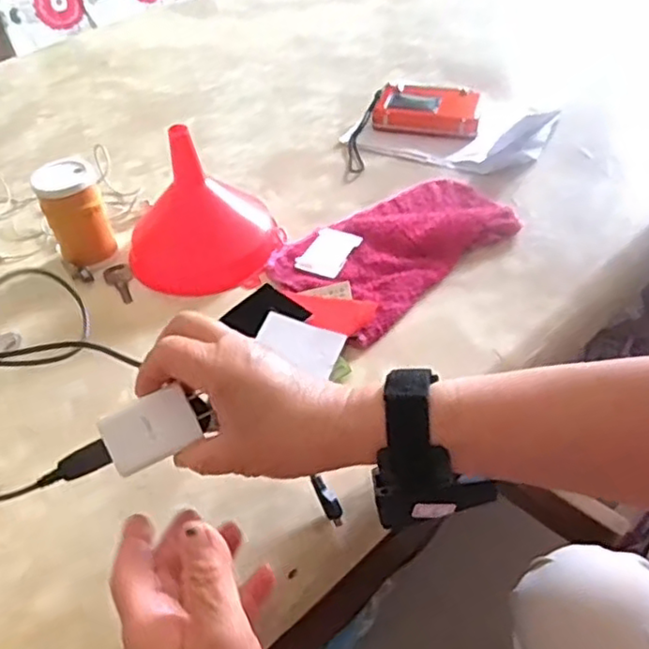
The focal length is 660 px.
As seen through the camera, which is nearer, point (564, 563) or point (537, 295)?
point (564, 563)

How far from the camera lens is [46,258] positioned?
0.632 metres

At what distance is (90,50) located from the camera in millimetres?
1000

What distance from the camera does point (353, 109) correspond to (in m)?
0.813

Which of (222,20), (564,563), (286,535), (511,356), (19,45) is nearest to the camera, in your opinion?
(286,535)

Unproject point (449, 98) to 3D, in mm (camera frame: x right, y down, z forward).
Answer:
(145, -260, 761)

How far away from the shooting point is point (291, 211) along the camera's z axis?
2.156 feet

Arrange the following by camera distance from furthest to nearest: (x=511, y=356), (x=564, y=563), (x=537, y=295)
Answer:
(x=537, y=295) > (x=511, y=356) > (x=564, y=563)

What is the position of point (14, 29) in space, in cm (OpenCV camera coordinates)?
(-78.9, -75.1, 168.1)

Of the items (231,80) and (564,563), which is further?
(231,80)

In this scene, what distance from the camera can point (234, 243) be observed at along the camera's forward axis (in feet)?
1.905

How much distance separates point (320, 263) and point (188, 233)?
11.8 centimetres

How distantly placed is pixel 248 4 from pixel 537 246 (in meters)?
0.783

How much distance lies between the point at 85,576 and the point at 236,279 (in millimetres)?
278

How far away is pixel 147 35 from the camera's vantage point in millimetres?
1021

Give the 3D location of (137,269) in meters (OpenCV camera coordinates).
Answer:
(-0.169, -0.049, 0.594)

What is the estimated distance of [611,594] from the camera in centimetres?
42.1

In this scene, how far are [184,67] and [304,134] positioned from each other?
29.7 cm

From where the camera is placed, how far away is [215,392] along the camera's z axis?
34.6 centimetres

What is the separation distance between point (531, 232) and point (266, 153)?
0.307 m

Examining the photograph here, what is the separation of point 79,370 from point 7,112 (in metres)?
0.524

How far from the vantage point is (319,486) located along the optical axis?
413mm

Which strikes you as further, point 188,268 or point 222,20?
point 222,20
